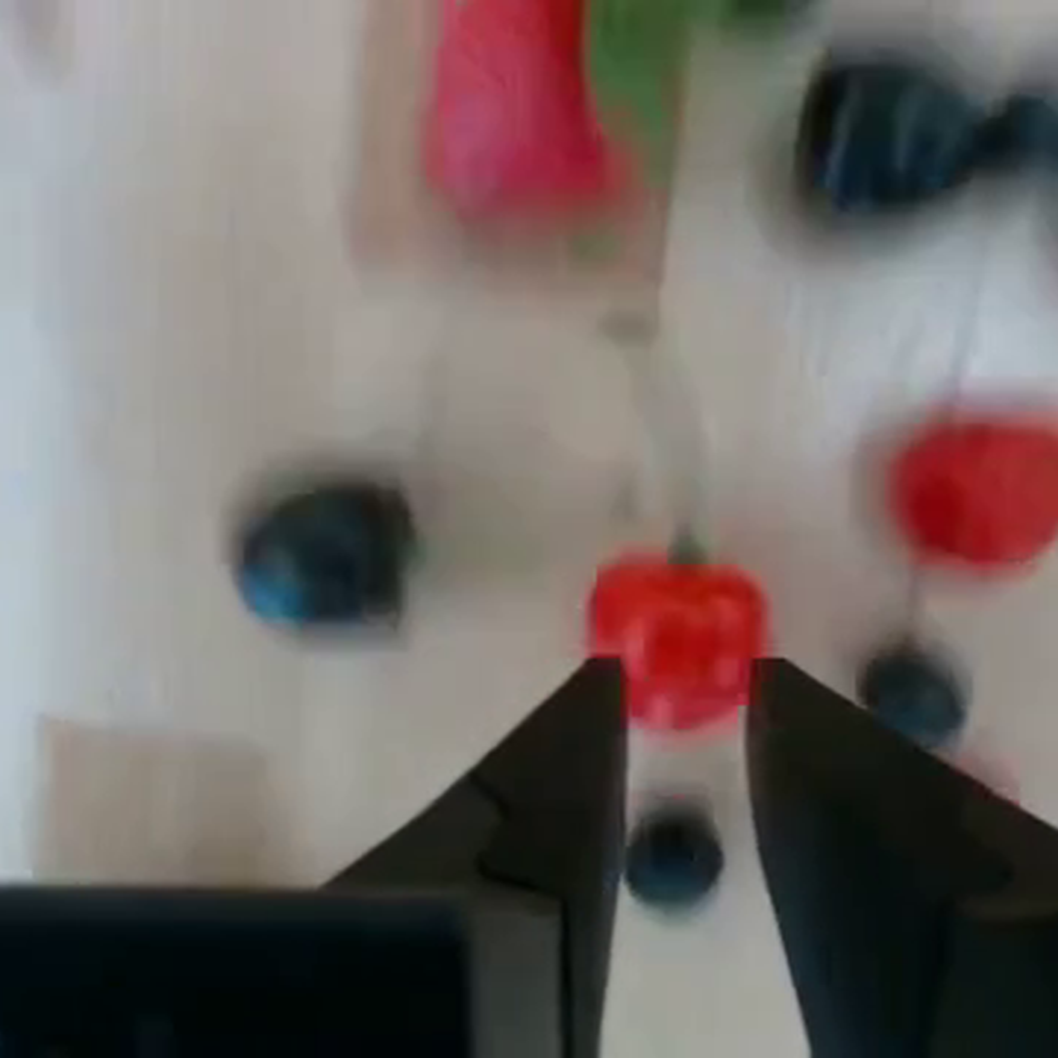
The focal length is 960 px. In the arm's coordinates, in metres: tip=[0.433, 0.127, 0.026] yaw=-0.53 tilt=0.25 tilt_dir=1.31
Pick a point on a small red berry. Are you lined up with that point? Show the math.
Small red berry: at (674, 627)
Spot straight below the gripper: (688, 669)
Offset right in the image ≈ -0.002 m
Offset up in the image ≈ 0.006 m
Image right, in the arm's axes = (cos(yaw), sin(yaw)) = (cos(-0.53), sin(-0.53)) = (0.863, -0.506)
Image up, in the arm's axes = (-sin(yaw), cos(yaw)) = (0.506, 0.863)
Move = offset right × image right + offset up × image up = -0.002 × (0.863, -0.506) + 0.006 × (0.506, 0.863) = (0.001, 0.006) m
New position = tip + move = (0.433, 0.127) + (0.001, 0.006) = (0.434, 0.133) m
Distance to move = √(0.001² + 0.006²) = 0.006 m
Lined up (within 0.02 m)? 0.006 < 0.02, so yes
